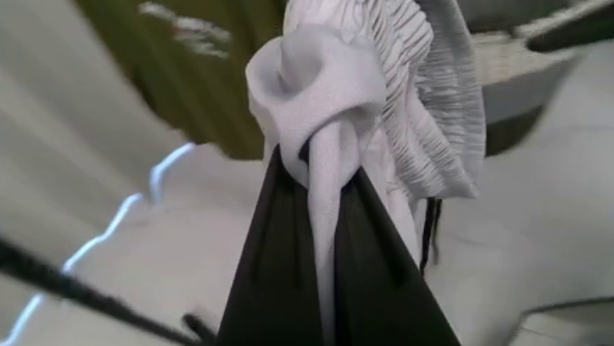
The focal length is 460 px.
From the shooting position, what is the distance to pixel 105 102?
1.245 metres

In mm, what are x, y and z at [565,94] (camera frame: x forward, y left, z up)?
(1289, -710, 216)

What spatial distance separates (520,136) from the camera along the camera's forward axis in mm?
1206

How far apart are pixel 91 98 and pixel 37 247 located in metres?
0.474

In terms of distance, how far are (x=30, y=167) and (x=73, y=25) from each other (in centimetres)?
39.7

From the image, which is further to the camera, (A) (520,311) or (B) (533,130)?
(B) (533,130)

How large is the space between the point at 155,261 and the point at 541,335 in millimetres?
1026

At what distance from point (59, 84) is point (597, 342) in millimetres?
1257

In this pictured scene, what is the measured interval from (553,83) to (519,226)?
1.124 ft

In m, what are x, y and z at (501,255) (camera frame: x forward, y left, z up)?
(1.109, -0.457, -0.195)

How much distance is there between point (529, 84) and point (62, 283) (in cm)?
97.4

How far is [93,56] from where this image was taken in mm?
1155

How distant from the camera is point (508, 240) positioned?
1.122 m

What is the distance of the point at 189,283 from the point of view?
1.285 meters

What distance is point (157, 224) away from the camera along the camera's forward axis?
142.6 cm

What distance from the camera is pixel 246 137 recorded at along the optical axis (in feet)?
2.609

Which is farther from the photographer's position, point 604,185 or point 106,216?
point 106,216

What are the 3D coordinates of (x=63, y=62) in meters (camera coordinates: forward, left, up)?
(1.101, 0.622, 0.283)

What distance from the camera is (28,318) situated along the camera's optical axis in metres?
1.356

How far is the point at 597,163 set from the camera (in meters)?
1.168
